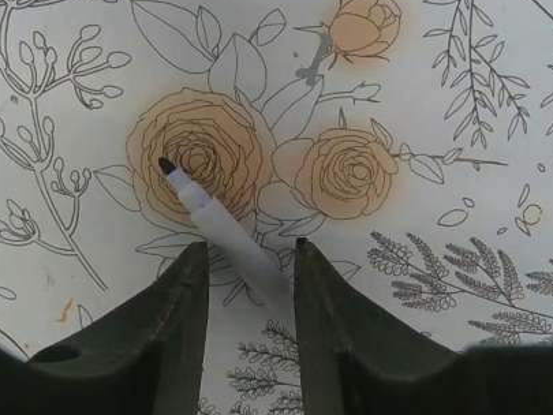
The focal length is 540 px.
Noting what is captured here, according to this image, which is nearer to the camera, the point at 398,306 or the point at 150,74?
the point at 150,74

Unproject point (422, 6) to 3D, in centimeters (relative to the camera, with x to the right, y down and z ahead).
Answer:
(3.8, -5.2, 13.8)

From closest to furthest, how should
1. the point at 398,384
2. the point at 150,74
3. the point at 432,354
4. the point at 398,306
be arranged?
the point at 398,384 < the point at 432,354 < the point at 150,74 < the point at 398,306

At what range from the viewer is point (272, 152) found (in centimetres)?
14.6

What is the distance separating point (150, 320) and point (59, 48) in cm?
8.2

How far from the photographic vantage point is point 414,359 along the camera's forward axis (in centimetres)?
7.1

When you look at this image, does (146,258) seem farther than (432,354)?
Yes

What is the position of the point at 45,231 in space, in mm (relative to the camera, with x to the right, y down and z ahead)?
(-64, 7, 147)

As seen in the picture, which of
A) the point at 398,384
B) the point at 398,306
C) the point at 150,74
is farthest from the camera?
the point at 398,306

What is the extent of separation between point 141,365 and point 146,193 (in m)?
0.09

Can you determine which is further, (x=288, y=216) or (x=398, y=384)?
(x=288, y=216)

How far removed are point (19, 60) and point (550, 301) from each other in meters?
0.17

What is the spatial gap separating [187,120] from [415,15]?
66 millimetres

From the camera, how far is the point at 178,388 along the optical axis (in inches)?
3.42

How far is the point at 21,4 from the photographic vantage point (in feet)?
0.42

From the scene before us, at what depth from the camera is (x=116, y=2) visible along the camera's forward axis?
0.431 ft

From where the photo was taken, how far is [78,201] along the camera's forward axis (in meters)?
0.15

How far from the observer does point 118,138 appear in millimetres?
141

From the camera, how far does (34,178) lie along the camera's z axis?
0.14 meters

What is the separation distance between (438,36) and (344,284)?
0.07m

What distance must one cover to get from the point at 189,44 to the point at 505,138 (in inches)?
3.57

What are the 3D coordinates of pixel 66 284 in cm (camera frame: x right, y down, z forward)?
(-6.0, 2.2, 15.2)

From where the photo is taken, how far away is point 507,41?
0.14m
